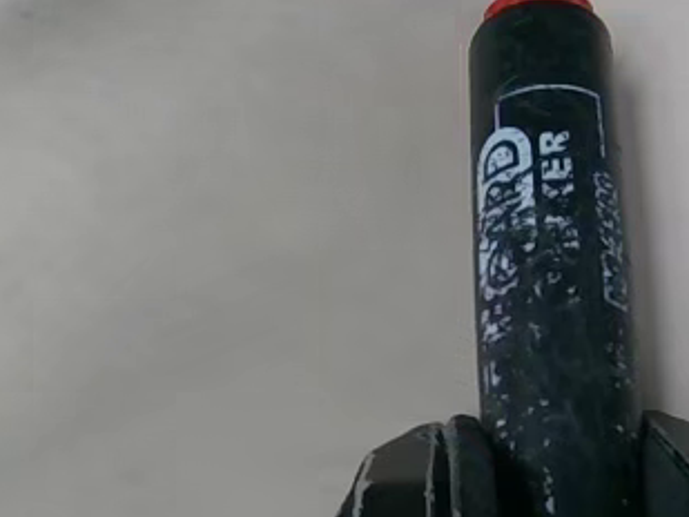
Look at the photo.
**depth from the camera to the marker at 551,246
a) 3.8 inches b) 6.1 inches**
a

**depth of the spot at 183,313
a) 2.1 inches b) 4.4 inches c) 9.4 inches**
b

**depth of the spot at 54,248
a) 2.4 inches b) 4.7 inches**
b

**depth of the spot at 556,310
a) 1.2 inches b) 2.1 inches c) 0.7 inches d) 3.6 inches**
d

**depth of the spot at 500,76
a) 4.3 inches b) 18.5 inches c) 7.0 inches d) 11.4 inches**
a

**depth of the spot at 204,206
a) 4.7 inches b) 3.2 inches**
a

